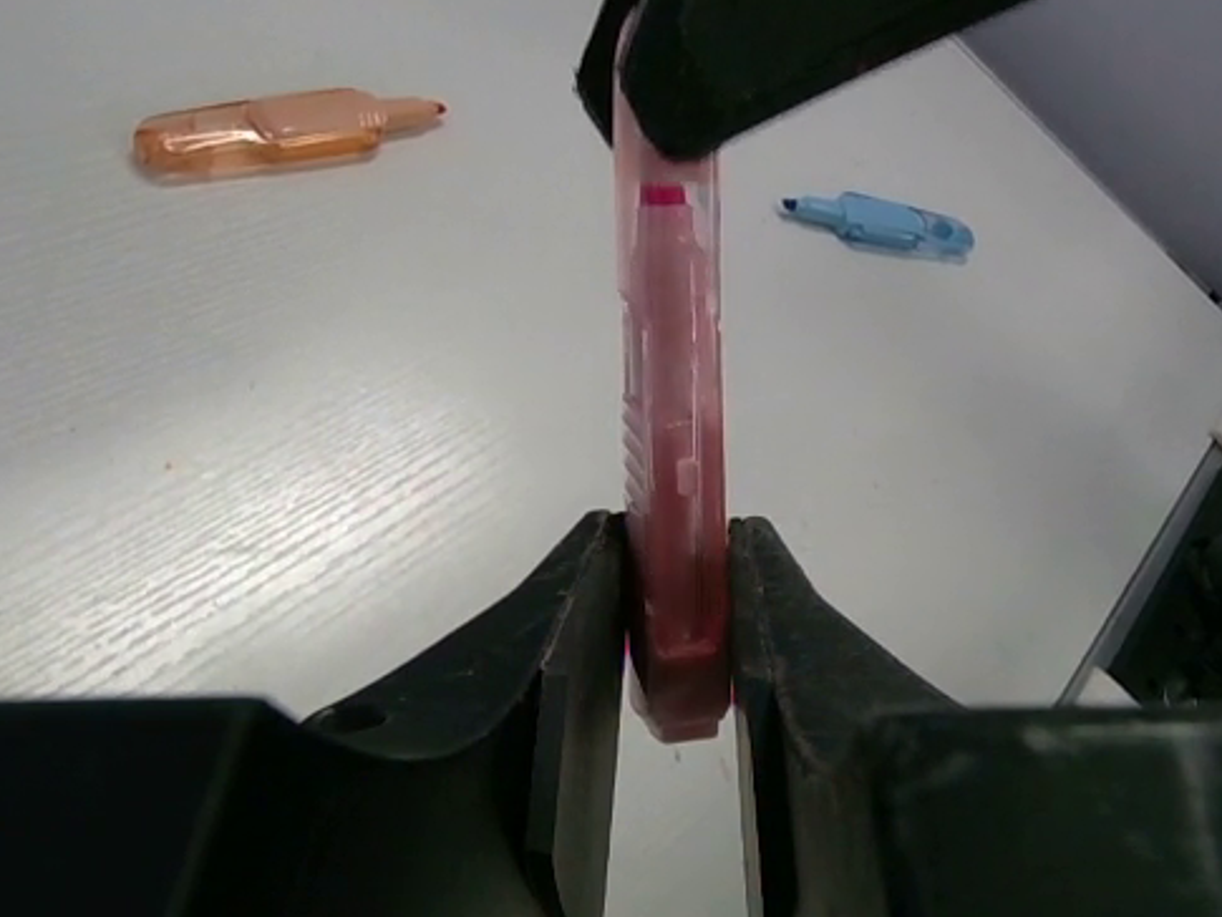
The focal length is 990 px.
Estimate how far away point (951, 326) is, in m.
0.490
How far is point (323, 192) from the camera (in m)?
0.359
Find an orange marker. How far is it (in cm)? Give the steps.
Position in the image: (321, 124)
Edge pixels: (134, 149), (441, 113)
Size in pixels = √((441 − 134)² + (149 − 113)²) = 309 px
Physical size ≈ 11.3 cm
Distance from the camera = focal length × physical size ÷ size in pixels = 990 × 11.3 ÷ 309 = 36.2 cm
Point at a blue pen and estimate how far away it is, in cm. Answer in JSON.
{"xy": [865, 222], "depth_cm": 48.3}
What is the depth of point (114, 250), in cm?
30.9
